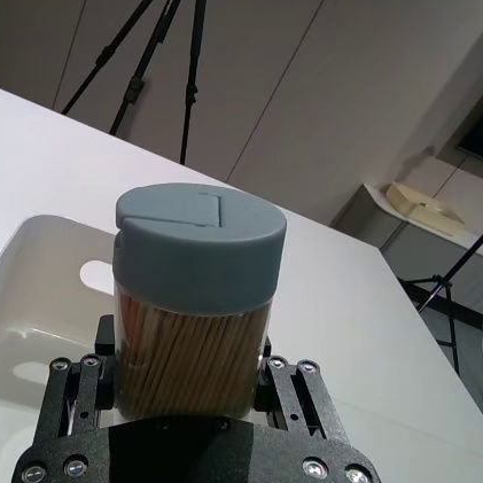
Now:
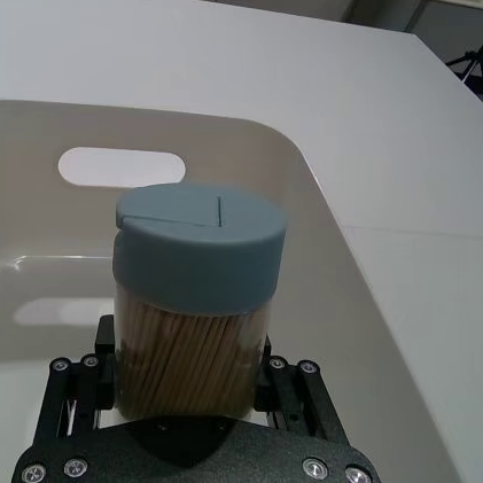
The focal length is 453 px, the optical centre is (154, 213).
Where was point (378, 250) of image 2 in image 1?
hidden
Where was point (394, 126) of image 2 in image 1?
[345, 316]
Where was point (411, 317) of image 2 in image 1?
hidden
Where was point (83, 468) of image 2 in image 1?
on the gripper
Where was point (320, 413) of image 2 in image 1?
on the gripper
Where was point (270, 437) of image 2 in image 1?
on the gripper
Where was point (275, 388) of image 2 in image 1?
on the gripper
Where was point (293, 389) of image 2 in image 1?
on the gripper
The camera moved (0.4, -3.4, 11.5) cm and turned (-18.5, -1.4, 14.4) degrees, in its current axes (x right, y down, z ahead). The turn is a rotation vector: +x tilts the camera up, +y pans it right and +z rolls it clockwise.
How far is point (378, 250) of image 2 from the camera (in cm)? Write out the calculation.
In image 1: hidden, so can't triangulate
Estimated depth ~ 43.2 cm
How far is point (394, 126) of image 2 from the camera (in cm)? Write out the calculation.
In image 1: (345, 316)
Lens distortion: small
Without the rotation = (345, 316) rotated by (18.5, 1.4, -14.4) degrees = (359, 117)
Disparity in x = 359 - 394 = -35 px
Pixels from centre = 359 - 154 = 205 px
Depth = (focal length * move right - pixels from centre * move ahead) / disparity = (453 * 0.4 - 205 * 11.5) / (-35) = (181.2 - 2357.5) / (-35) = -2176.3 / (-35) = 62.2 cm
